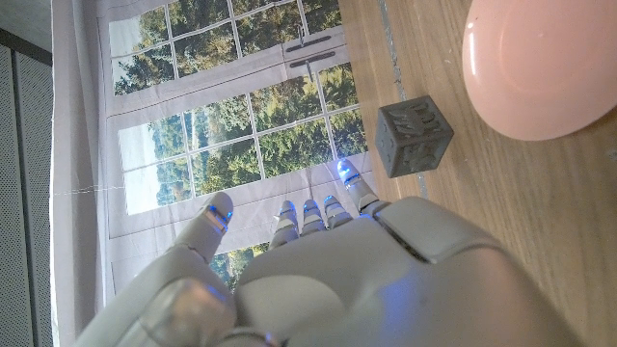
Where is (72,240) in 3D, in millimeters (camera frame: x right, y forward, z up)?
(-605, 566, -149)

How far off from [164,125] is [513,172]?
0.722 meters

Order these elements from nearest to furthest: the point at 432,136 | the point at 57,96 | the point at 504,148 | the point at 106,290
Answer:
the point at 504,148
the point at 432,136
the point at 106,290
the point at 57,96

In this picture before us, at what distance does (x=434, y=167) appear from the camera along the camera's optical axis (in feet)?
0.783

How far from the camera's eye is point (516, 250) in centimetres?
15.5

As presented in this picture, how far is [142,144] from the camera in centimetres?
61.0

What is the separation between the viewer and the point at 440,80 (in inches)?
8.11

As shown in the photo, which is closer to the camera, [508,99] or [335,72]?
[508,99]

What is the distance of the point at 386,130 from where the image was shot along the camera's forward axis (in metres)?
0.228

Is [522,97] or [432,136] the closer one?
[522,97]

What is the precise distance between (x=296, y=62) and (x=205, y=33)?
0.287 meters

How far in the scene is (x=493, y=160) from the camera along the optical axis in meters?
0.161

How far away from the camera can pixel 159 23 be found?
25.68 inches

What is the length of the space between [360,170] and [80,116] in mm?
801

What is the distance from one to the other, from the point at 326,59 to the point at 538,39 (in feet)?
1.718

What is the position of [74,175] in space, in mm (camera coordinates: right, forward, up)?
(-626, 591, 7)

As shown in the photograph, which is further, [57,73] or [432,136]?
[57,73]

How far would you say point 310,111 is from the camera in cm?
57.3

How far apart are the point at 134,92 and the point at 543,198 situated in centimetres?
85.0

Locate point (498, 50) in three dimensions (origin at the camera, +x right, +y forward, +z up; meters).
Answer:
(0.121, 0.134, 0.073)

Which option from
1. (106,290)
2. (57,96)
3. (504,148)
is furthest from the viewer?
(57,96)

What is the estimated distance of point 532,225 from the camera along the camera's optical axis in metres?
0.139

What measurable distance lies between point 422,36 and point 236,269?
55.8 cm
